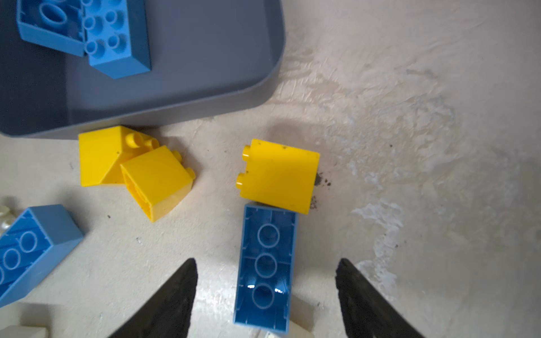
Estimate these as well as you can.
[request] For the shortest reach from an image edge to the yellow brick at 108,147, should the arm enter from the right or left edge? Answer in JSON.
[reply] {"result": "left"}
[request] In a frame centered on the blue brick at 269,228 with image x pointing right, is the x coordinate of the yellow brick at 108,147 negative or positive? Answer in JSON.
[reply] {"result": "negative"}
